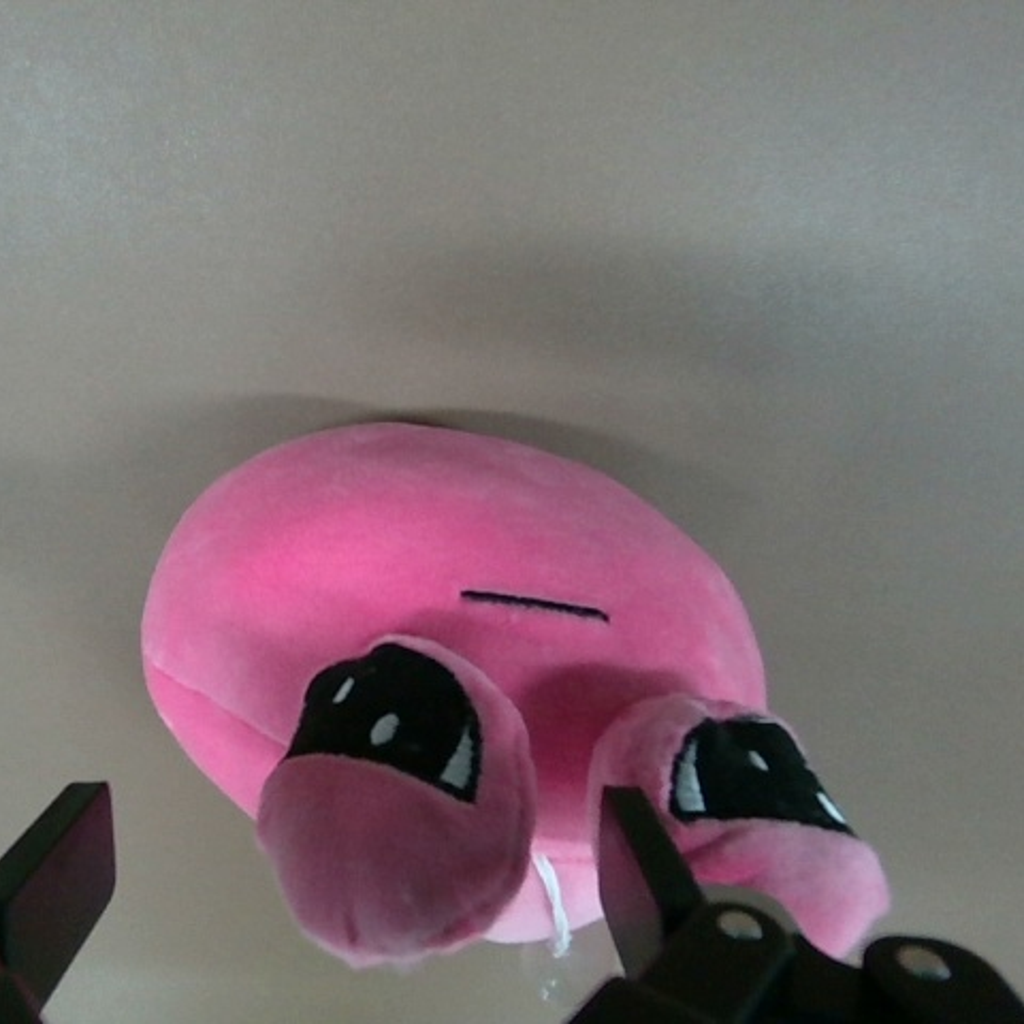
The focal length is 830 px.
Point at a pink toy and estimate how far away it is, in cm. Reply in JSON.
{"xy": [427, 634], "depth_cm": 18.5}
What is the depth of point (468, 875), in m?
0.14
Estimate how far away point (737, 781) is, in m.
0.15
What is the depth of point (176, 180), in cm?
26.3
